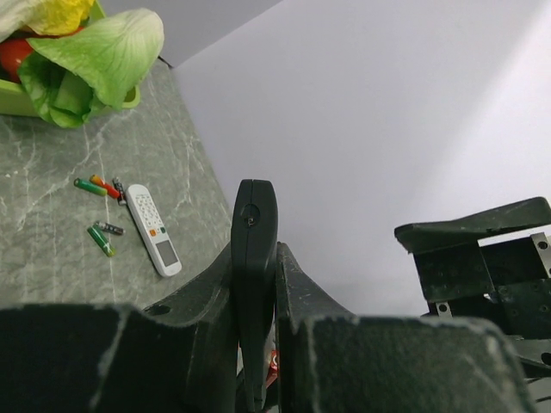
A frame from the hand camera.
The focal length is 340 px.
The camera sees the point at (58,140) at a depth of 0.423 meters.
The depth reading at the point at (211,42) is 0.878 meters.
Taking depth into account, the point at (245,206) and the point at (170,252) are 0.433 meters apart.
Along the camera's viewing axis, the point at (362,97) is 0.793 meters out.
